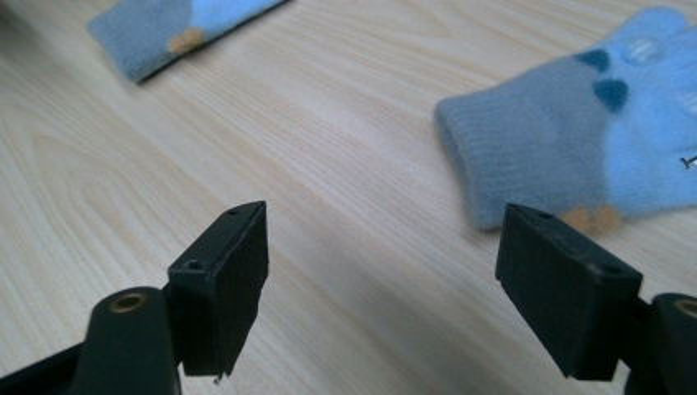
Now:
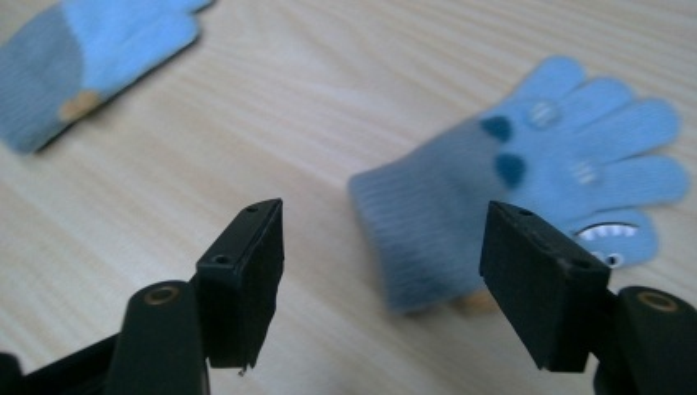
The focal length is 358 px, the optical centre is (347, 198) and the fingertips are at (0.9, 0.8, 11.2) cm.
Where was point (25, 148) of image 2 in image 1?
[133, 75]
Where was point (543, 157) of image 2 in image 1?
[645, 88]
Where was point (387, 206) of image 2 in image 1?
[478, 122]
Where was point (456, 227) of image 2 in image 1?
[550, 146]
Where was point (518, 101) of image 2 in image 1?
[615, 41]
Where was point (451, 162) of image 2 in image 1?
[545, 88]
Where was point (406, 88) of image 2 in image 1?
[494, 37]
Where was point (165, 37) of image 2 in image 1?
out of view
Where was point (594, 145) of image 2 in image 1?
out of view
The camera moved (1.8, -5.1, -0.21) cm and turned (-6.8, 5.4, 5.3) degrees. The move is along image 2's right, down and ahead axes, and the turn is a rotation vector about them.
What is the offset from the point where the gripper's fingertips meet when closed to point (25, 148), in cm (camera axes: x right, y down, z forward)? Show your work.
In image 1: (133, 75)
Lens distortion: small
Without the rotation = (133, 75) rotated by (6.8, -5.4, -5.3) degrees = (58, 40)
Parallax in y = 40 - 148 = -108 px
Pixels from centre = 40 - 198 = -158 px
Depth = (focal length · move down - pixels from centre · move ahead) / parallax = (358 · (-5.1) - (-158) · (-0.21)) / (-108) = (-1825.8 - 33.18) / (-108) = -1858.98 / (-108) = 17.2 cm
Right of the camera = (x - centre x) · depth / focal length = (25 - 347) · 17.2 / 358 = -15.5 cm
Down from the camera = (y - centre y) · depth / focal length = (148 - 198) · 17.2 / 358 = -2.4 cm
Offset = (right, down, depth) - fingertips = (-15.5, -2.4, 17.2) - (0.9, 0.8, 11.2) = (-16.4, -3.2, 6.0) cm
Between the fingers? no
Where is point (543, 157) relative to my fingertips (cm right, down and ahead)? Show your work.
In image 1: (645, 88)
Lens distortion: small
Without the rotation = (645, 88) rotated by (6.8, -5.4, -5.3) degrees = (591, 24)
Parallax in y = 24 - 157 = -133 px
Pixels from centre = 24 - 198 = -174 px
Depth = (focal length · move down - pixels from centre · move ahead) / parallax = (358 · (-5.1) - (-174) · (-0.21)) / (-133) = (-1825.8 - 36.54) / (-133) = -1862.34 / (-133) = 14.0 cm
Right of the camera = (x - centre x) · depth / focal length = (543 - 347) · 14.0 / 358 = 7.7 cm
Down from the camera = (y - centre y) · depth / focal length = (157 - 198) · 14.0 / 358 = -1.6 cm
Offset = (right, down, depth) - fingertips = (7.7, -1.6, 14.0) - (0.9, 0.8, 11.2) = (6.8, -2.4, 2.8) cm
Between the fingers? no
